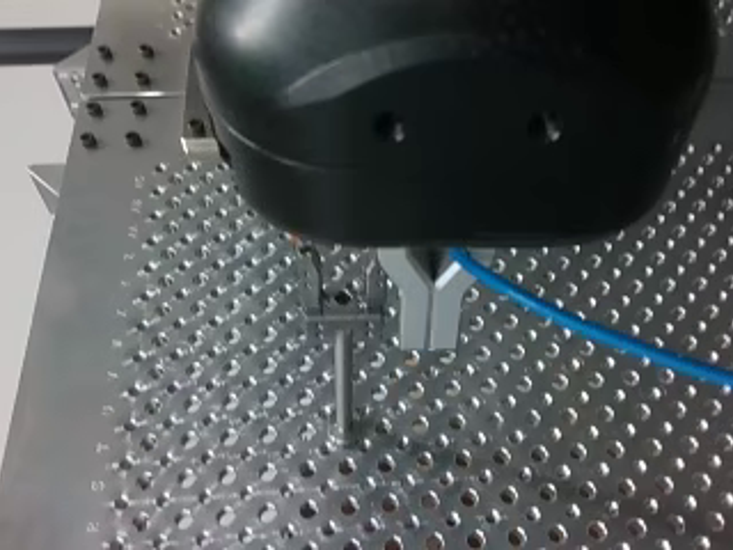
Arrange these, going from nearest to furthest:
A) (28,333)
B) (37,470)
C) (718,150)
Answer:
(37,470) < (28,333) < (718,150)

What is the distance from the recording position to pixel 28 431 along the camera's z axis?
35.9 centimetres

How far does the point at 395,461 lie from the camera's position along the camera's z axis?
1.161ft

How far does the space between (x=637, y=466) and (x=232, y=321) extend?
0.761 ft

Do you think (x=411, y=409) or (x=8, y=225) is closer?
(x=411, y=409)

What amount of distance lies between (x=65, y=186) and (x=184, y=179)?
0.075 metres

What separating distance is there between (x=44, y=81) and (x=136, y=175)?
6.39 inches

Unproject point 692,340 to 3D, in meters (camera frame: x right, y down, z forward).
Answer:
(0.188, 0.038, 0.398)

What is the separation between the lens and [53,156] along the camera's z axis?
510mm

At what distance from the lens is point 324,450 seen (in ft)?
1.178

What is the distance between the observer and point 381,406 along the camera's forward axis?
37.1 cm

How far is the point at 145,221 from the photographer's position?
0.438 m

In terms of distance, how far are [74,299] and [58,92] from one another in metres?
0.222

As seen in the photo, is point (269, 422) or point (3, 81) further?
point (3, 81)

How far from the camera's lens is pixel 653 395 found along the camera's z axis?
37.7 centimetres

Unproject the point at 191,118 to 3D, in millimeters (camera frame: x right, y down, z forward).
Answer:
(-119, -107, 481)

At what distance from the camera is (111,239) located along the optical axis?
0.429 metres

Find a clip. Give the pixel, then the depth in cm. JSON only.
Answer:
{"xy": [342, 319], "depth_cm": 25.8}

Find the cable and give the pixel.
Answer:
[619,344]
